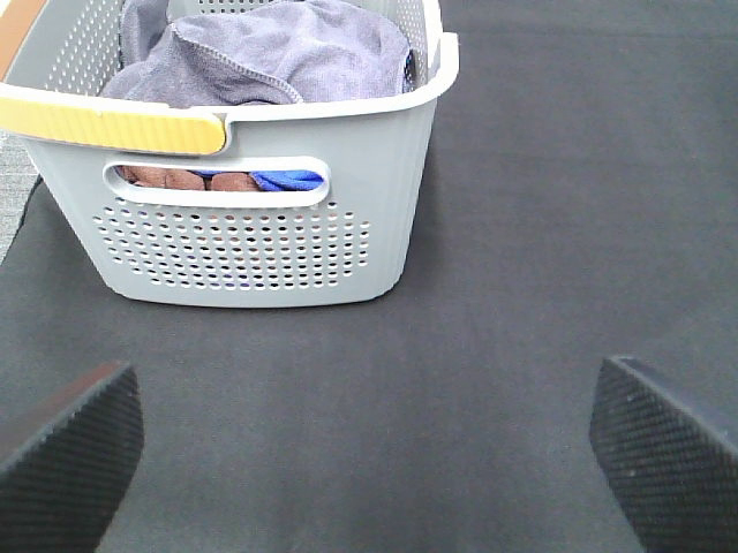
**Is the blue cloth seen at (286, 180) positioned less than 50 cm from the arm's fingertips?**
Yes

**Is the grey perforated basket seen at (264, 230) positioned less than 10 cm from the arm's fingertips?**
No

